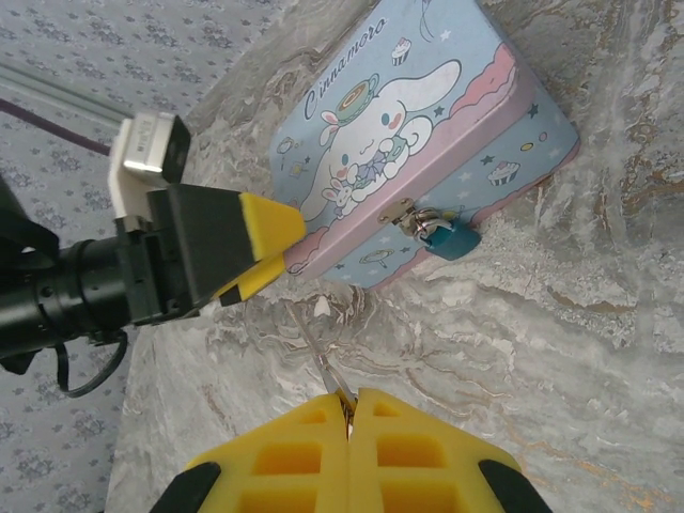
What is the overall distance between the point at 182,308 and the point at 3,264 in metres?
0.096

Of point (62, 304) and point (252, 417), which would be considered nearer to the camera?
point (62, 304)

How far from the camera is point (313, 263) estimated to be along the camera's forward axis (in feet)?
0.834

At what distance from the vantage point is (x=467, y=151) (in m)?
0.191

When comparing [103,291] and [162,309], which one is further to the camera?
[103,291]

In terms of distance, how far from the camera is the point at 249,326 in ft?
1.446

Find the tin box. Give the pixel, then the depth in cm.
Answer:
(407, 128), 21.0 cm

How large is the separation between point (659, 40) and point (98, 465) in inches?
34.52

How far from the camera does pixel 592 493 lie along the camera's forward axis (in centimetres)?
18.1

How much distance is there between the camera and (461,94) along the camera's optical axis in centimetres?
18.5

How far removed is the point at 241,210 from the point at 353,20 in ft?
1.001

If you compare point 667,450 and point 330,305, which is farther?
point 330,305

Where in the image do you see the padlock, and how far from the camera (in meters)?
(449, 237), 0.235 meters

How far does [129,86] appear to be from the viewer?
29.72 inches

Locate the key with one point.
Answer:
[320,354]

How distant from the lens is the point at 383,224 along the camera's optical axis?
234 millimetres

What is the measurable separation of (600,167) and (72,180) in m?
0.851

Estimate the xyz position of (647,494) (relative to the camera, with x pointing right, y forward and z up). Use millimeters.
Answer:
(122, 167, -96)

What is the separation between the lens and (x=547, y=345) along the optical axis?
0.210 meters

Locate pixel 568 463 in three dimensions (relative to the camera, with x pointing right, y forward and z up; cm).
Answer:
(10.3, 19.1, -9.6)
